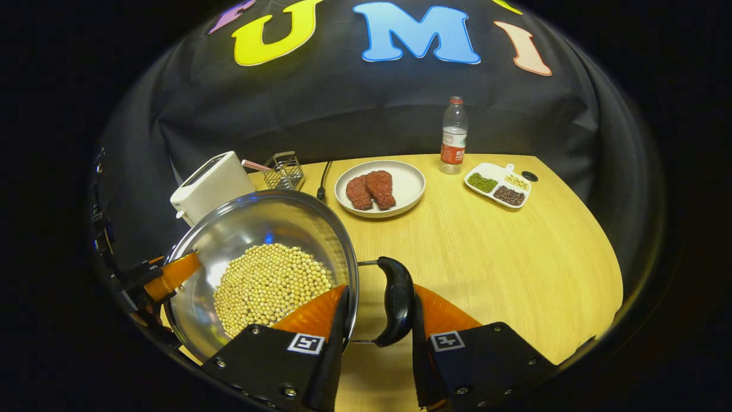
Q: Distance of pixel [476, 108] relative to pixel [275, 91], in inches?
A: around 23.3 inches
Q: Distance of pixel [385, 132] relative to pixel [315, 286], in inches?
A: around 19.8 inches
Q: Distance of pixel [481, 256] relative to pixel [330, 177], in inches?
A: around 17.0 inches
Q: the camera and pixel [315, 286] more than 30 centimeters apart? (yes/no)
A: no
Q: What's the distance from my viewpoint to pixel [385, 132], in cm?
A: around 53.0 centimeters
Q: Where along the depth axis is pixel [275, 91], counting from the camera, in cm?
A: around 41.8 centimeters
